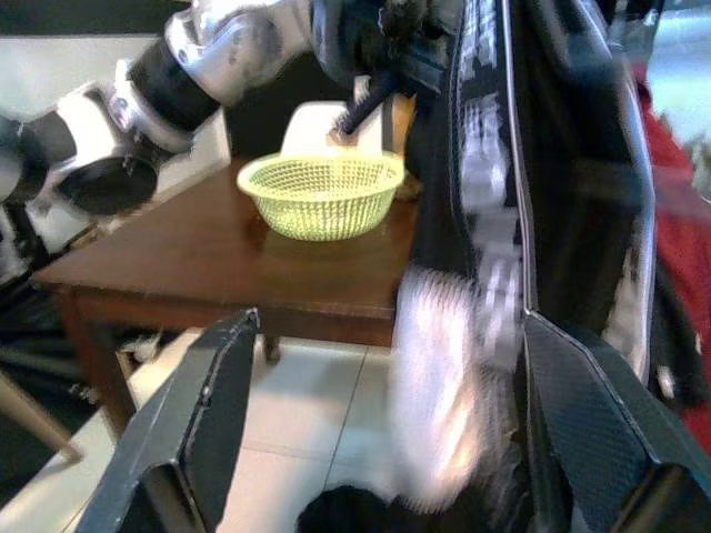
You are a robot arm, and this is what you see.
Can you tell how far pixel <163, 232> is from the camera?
813 mm
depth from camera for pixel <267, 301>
617 mm
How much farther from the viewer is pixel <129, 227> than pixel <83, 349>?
121 mm
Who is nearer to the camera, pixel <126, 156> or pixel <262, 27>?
Pixel <262, 27>
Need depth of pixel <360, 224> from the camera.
765 mm
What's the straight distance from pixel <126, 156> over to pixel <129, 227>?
598 mm
